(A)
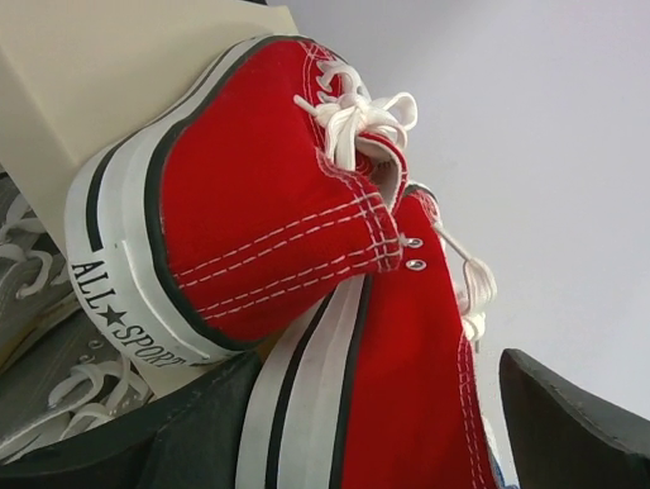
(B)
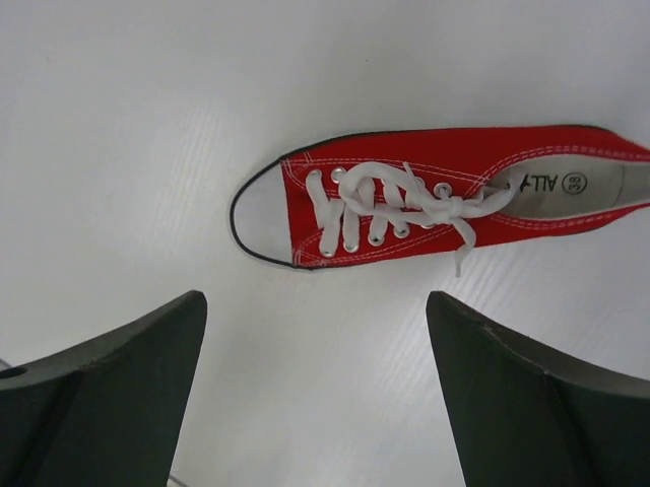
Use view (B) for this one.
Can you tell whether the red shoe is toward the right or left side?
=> Right.
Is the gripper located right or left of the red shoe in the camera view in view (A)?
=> Right.
